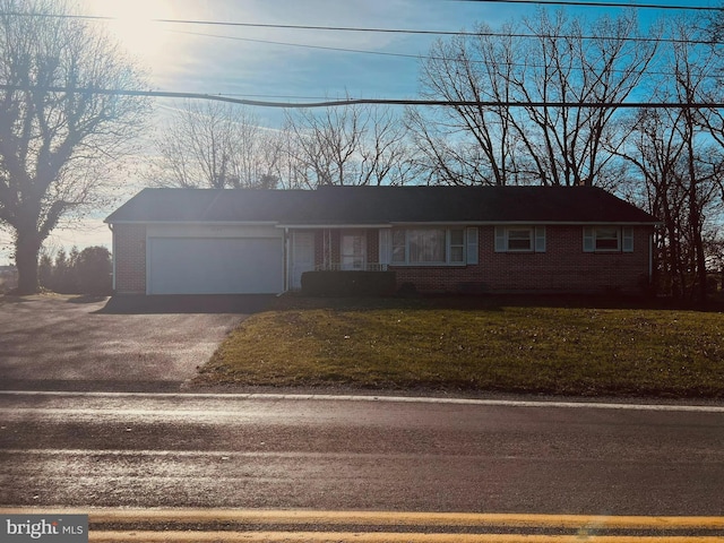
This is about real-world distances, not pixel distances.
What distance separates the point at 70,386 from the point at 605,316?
12635 millimetres

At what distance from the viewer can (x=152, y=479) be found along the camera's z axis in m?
4.95

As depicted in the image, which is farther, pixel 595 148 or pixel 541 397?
pixel 595 148

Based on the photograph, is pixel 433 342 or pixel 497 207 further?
pixel 497 207

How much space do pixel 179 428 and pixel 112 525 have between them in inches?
95.8

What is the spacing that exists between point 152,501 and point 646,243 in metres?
24.6

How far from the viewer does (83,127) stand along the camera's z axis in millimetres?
25953

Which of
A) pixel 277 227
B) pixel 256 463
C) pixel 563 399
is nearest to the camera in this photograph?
pixel 256 463

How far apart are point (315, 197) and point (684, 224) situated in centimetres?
2019

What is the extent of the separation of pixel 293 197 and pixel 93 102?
9.37 metres

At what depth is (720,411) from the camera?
7.61m

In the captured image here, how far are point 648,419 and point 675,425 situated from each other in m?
0.35

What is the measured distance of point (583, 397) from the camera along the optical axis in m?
8.41

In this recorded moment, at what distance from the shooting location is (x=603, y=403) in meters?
8.04

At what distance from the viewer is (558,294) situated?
2372 cm

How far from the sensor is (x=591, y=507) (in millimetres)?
4477

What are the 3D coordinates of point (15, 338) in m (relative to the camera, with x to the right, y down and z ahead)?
(-7.12, 1.38, 12.48)

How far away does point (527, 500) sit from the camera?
4590 mm

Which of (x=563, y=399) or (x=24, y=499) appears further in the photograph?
(x=563, y=399)

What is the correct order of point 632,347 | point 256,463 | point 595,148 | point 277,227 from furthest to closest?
point 595,148
point 277,227
point 632,347
point 256,463

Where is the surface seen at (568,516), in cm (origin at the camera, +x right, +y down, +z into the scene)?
(146, 173, 430)

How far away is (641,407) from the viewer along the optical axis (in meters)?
7.77

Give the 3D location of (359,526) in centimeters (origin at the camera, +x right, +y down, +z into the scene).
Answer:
(-2, 172, 409)
